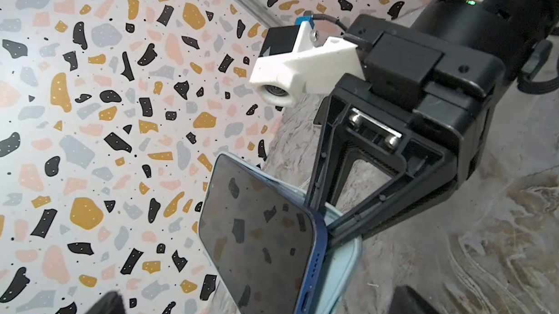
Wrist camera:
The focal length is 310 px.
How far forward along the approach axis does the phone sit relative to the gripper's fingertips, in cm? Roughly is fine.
Around 7cm.
